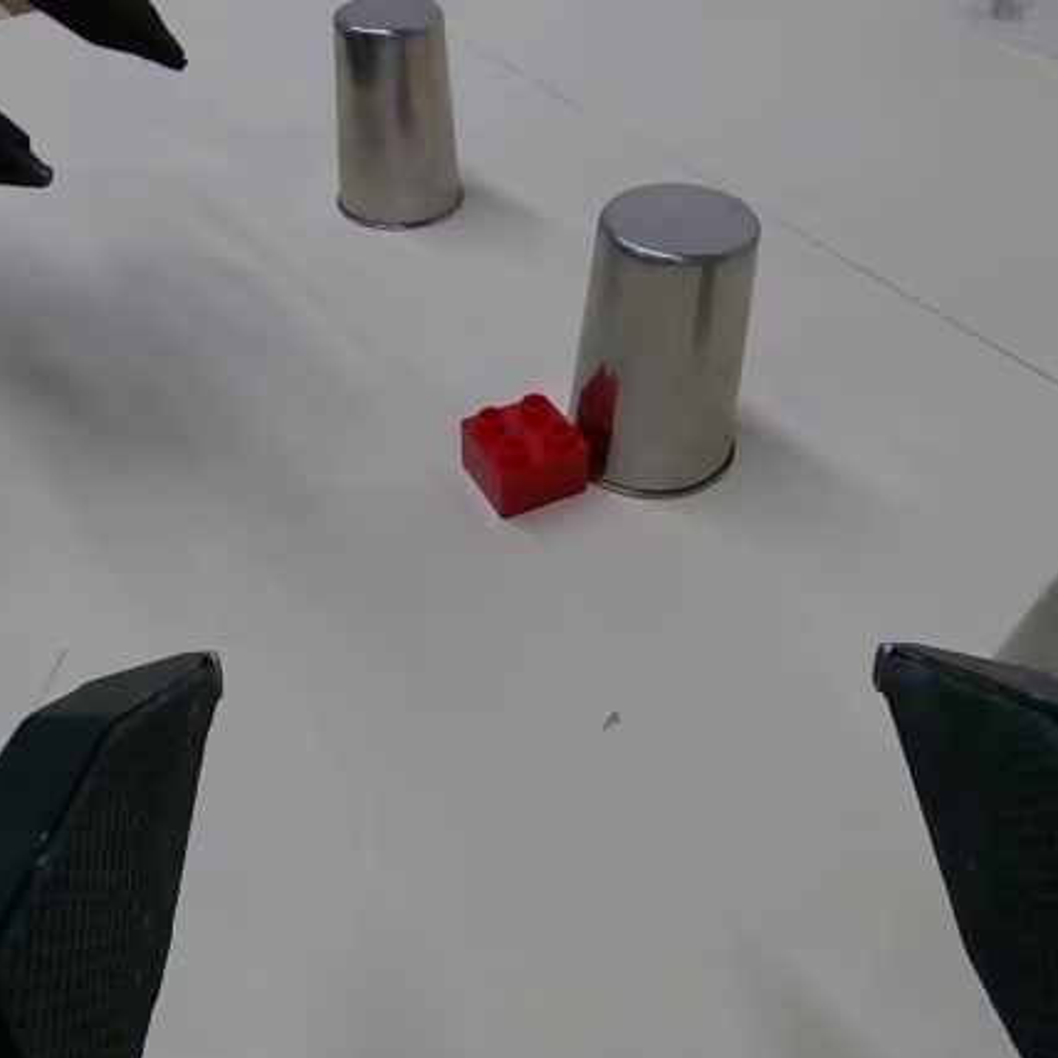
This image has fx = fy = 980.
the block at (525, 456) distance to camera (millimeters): 298
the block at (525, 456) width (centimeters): 3.8
